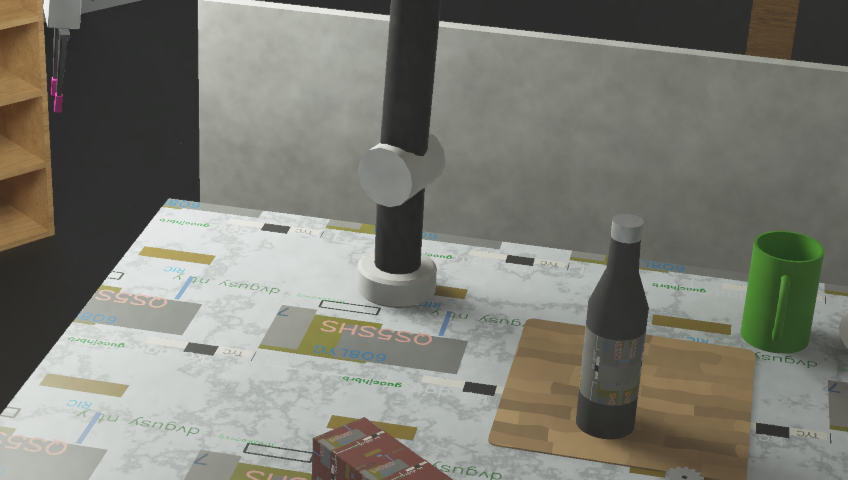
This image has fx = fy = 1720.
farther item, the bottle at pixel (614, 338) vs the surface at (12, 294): the surface at (12, 294)
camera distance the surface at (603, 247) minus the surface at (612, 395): 1.9 ft
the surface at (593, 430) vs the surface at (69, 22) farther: the surface at (69, 22)
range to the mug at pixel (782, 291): 6.1 ft
